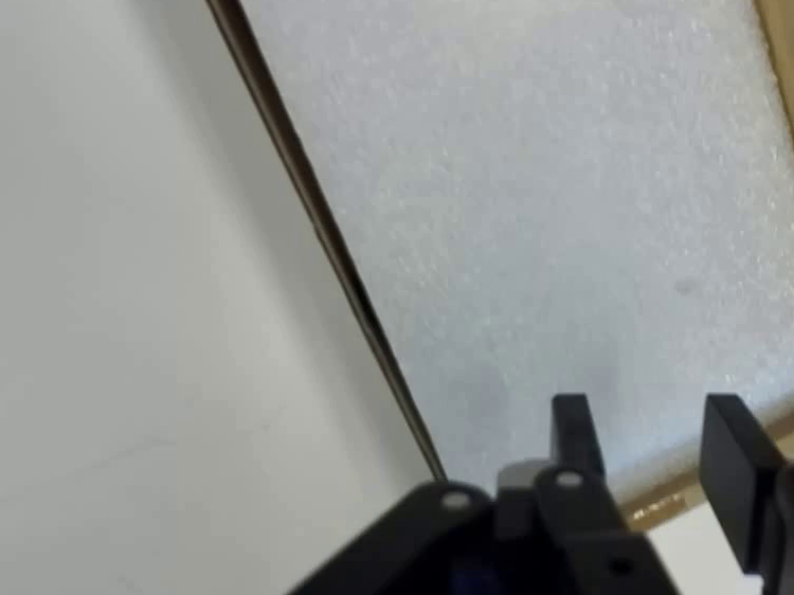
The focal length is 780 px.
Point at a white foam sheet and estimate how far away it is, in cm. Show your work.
Position in the image: (538, 115)
Edges: (358, 266), (775, 87)
Size in the image = sqrt((775 - 358)^2 + (266 - 87)^2) = 454 px
Actual size: about 13.1 cm
Distance from the camera = focal length * actual size / size in the image = 780 * 13.1 / 454 = 22.5 cm
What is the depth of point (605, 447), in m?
0.24
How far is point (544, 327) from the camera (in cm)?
22.9
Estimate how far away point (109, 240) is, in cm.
20.9
